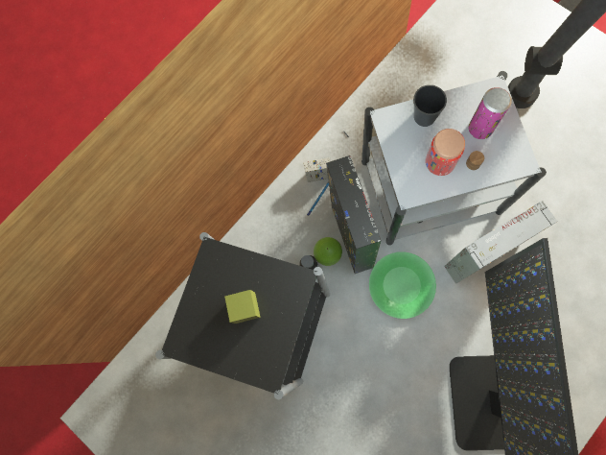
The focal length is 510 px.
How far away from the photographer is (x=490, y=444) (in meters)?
1.208

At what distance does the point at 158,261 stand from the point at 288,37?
2.705ft

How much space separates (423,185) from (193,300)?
52.0 centimetres

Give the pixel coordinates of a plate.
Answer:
(402, 285)

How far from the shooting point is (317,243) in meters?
1.315

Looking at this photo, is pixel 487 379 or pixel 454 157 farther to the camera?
pixel 487 379

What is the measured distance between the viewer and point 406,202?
1.059 meters

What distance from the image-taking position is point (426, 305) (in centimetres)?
129.3

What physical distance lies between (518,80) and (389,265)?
2.070 feet

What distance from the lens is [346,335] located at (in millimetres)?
1309

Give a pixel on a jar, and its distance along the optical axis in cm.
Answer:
[445,152], 96.4 cm

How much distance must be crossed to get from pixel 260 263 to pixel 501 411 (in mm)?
631

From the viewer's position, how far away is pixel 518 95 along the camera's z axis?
138.3cm

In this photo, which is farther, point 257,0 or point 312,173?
point 312,173

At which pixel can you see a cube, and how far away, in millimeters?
[242,306], 902 millimeters

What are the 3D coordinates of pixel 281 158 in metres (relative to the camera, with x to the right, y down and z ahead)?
(-0.083, -0.265, 1.982)

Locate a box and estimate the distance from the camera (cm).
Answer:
(316, 170), 133.3 cm

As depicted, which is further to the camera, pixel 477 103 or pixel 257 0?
pixel 257 0

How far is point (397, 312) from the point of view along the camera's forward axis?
129.8 cm

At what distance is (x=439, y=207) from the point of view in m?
1.199

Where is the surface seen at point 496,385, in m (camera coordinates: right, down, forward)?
(0.476, 0.389, 1.238)
